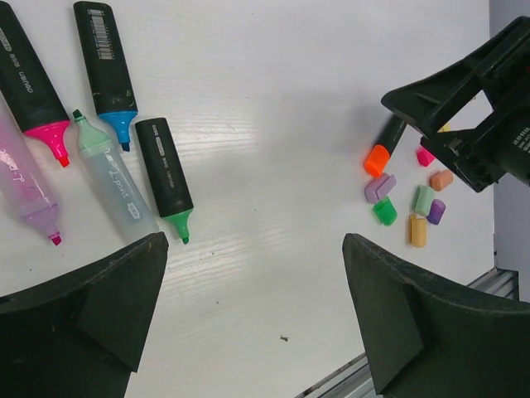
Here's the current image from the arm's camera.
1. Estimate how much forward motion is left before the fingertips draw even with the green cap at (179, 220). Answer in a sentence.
Along the tool axis, the green cap at (179, 220) sits beyond the tool tip by 6.7 cm.
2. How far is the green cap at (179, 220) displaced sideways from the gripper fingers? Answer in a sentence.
The horizontal offset in the image from the tool tip to the green cap at (179, 220) is 6.2 cm to the left.
